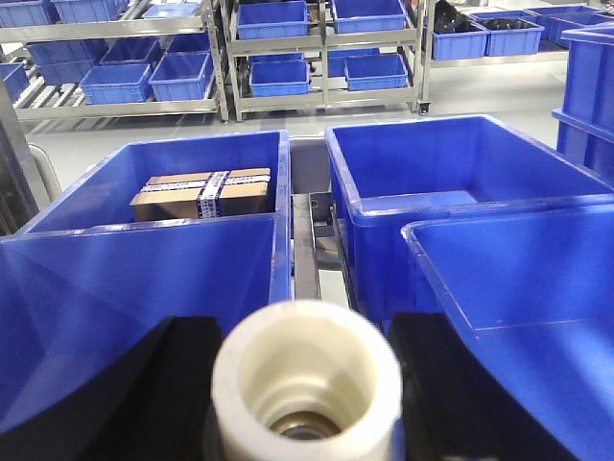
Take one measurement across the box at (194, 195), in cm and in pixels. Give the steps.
Real span ≈ 23.4 cm
Edge pixels: (131, 201), (267, 190)
Span in the image = √((267 − 131)² + (201 − 190)²) = 136 px
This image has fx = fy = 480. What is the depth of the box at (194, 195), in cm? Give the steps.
Distance = focal length × real span ÷ span in the image = 480 × 23.4 ÷ 136 = 82.6 cm
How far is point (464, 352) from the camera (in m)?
0.093
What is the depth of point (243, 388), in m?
0.092
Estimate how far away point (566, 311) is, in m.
0.572
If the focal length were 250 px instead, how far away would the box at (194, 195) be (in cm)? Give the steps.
Distance = focal length × real span ÷ span in the image = 250 × 23.4 ÷ 136 = 43.0 cm
